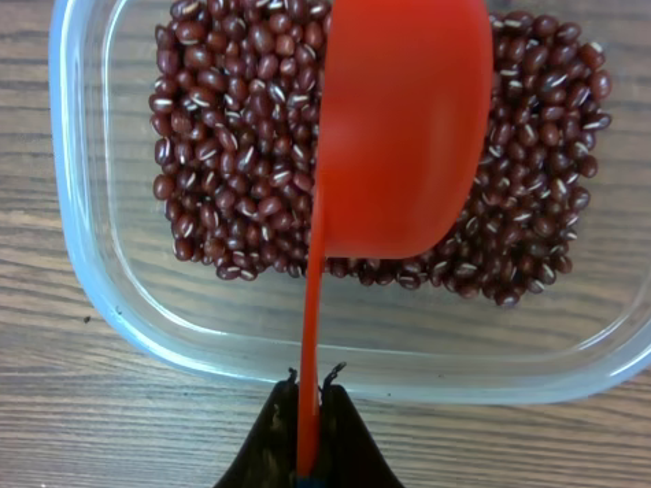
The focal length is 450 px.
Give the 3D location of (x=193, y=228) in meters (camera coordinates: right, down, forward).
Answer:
(-0.041, -0.005, 0.139)

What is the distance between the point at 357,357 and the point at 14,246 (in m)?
0.15

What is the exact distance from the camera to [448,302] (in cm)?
18.9

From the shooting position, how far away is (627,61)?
0.530 ft

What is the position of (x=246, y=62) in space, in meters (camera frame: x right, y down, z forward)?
(-0.023, -0.052, 0.127)

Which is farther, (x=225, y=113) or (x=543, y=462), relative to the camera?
(x=543, y=462)

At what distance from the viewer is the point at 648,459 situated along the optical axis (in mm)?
208

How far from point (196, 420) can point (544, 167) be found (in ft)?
0.59

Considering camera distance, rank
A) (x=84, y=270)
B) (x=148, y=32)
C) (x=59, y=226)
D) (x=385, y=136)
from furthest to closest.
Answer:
1. (x=59, y=226)
2. (x=148, y=32)
3. (x=84, y=270)
4. (x=385, y=136)

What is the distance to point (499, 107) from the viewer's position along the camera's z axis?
0.450ft

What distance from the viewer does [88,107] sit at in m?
0.17

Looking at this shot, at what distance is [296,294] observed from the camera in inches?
7.42

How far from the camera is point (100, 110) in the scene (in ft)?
0.56

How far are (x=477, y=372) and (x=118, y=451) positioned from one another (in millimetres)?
175

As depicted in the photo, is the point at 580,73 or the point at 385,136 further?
the point at 580,73

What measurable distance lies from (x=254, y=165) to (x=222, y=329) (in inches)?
3.49

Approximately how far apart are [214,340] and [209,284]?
0.088 feet

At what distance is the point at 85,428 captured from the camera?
0.690 feet

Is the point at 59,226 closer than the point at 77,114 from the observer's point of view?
No

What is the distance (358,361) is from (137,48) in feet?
0.51

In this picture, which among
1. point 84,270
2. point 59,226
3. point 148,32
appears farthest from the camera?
point 59,226

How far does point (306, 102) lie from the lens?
128mm

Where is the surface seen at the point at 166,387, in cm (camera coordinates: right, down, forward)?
(-7.3, 6.6, 20.3)
